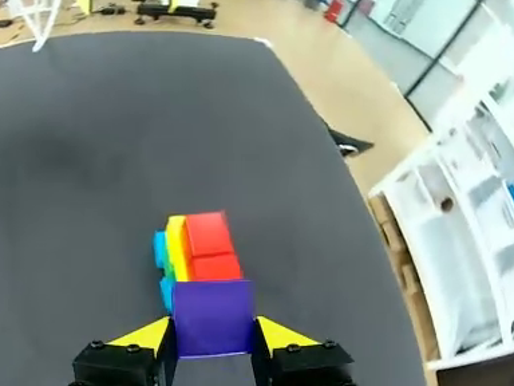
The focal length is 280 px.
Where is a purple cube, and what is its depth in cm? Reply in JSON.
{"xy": [213, 311], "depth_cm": 11.2}
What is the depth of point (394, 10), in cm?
242.3
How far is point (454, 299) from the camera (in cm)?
120.9
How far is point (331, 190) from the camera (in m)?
0.419
